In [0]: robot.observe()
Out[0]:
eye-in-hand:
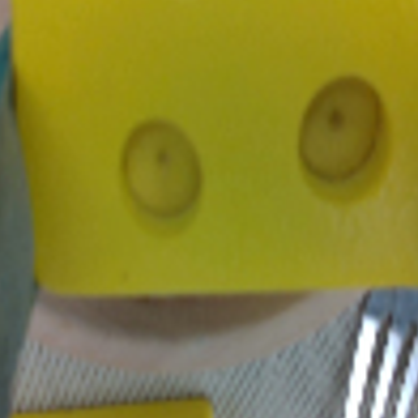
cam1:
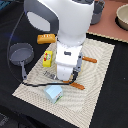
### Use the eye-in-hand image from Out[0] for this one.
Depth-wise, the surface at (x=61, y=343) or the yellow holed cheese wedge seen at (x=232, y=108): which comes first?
The yellow holed cheese wedge seen at (x=232, y=108)

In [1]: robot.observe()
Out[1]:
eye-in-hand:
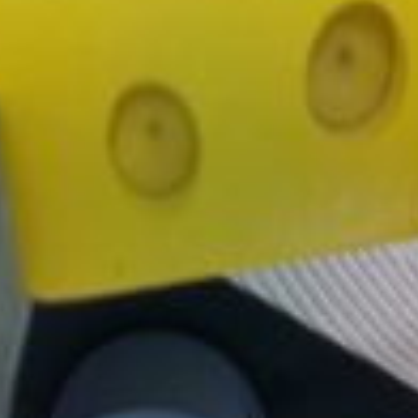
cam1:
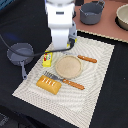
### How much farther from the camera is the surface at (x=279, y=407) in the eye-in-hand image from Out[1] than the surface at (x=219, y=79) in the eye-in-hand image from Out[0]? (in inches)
6.8 inches

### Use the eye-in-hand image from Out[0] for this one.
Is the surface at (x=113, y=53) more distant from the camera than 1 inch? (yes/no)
Yes

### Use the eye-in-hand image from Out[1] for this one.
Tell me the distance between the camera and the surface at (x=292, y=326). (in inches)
8.7 inches

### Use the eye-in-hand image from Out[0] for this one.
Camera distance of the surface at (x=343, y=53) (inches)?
2.5 inches

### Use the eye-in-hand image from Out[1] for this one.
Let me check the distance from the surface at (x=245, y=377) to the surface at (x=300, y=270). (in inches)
1.9 inches

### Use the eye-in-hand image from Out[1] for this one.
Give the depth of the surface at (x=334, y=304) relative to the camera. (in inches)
8.5 inches

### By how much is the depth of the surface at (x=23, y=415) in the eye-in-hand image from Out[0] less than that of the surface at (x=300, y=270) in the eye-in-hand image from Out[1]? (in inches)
2.6 inches

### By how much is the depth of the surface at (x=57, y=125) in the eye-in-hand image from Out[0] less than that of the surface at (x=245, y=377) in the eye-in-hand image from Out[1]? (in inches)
6.5 inches

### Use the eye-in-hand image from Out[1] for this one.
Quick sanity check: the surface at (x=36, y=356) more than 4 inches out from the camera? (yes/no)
Yes

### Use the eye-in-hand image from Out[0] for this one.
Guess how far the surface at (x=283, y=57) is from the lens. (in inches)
2.5 inches

